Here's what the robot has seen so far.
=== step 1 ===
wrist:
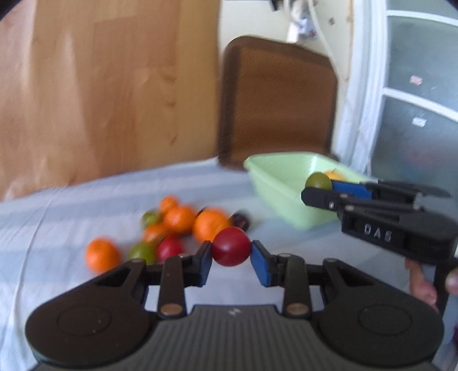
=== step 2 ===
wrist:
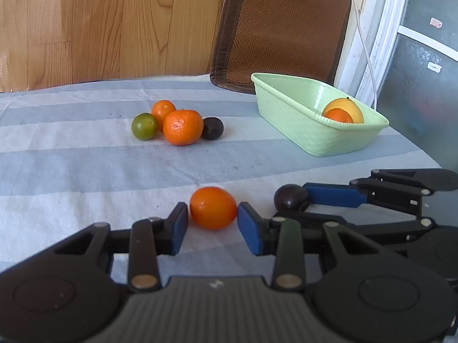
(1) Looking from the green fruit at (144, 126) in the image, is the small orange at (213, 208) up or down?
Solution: Down
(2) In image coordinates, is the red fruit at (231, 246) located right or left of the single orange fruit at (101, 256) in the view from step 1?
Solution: Right
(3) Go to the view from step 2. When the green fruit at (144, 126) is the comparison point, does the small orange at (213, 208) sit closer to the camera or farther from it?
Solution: Closer
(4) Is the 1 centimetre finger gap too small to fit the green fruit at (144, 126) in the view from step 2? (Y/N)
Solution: Y
